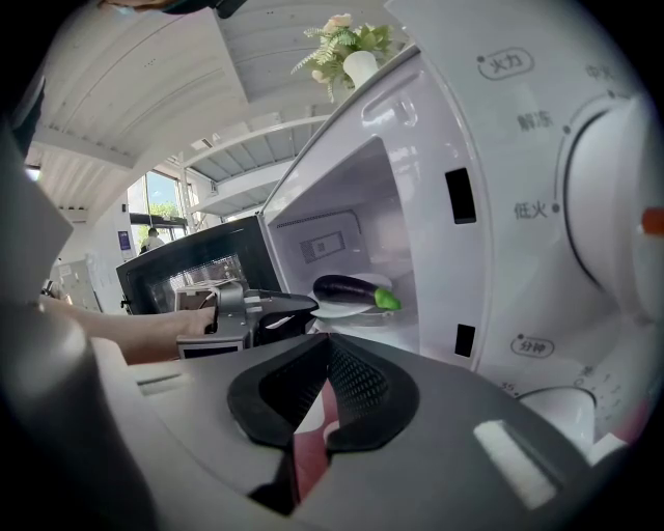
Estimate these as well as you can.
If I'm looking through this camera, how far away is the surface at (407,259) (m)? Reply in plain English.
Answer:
The surface at (407,259) lies at roughly 0.365 metres from the camera.
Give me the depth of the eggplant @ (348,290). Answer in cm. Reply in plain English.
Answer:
The eggplant @ (348,290) has a depth from the camera of 21.5 centimetres.
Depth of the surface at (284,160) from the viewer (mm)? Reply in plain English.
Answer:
From where the picture was taken, the surface at (284,160) is about 1575 millimetres away.
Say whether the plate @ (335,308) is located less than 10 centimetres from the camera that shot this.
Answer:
Nope.
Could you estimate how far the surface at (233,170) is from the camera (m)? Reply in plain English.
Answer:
Seen from the camera, the surface at (233,170) lies at a depth of 1.399 metres.
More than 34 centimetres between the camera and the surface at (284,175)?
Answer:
Nope.
